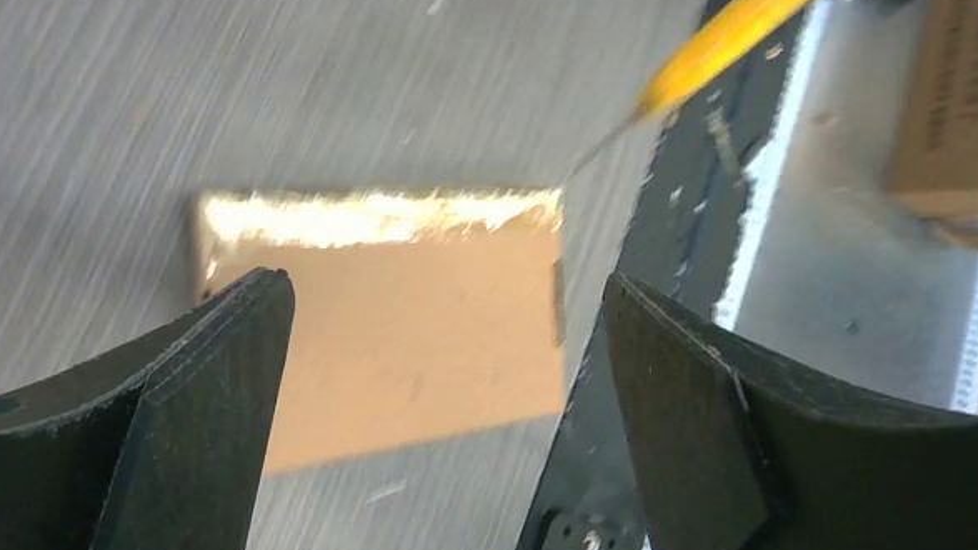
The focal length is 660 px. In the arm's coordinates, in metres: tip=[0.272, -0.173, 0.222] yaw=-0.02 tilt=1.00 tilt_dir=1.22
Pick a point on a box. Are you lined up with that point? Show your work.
Box: pixel (429, 335)
Going straight down, the gripper lands at: (268, 257)
Error right in the picture ≈ 0.078 m
Error up in the picture ≈ -0.042 m
Picture right, in the arm's axes = (cos(yaw), sin(yaw)) = (cos(-0.02), sin(-0.02)) = (1.000, -0.020)
Picture up, in the arm's axes = (-sin(yaw), cos(yaw)) = (0.020, 1.000)
Move = error right × picture right + error up × picture up = 0.078 × (1.000, -0.020) + (-0.042) × (0.020, 1.000) = (0.077, -0.044) m
Target = tip + move = (0.272, -0.173) + (0.077, -0.044) = (0.349, -0.217) m
Length of the move = √(0.077² + (-0.044)²) = 0.089 m
Lined up (within 0.02 m)? 0.089 ≥ 0.02, so no
